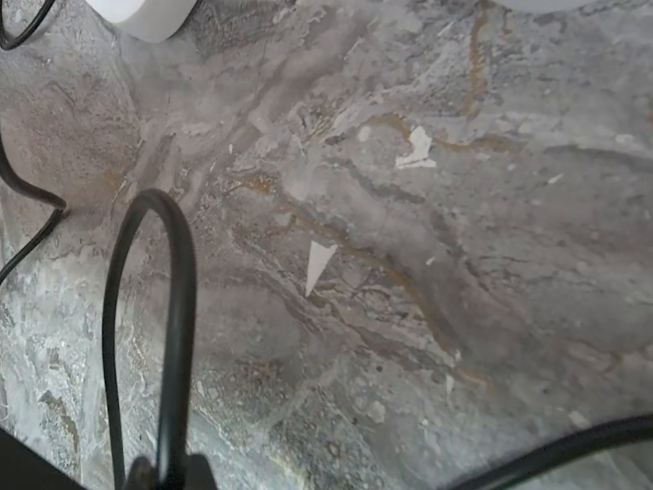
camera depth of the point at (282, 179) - 19.7cm
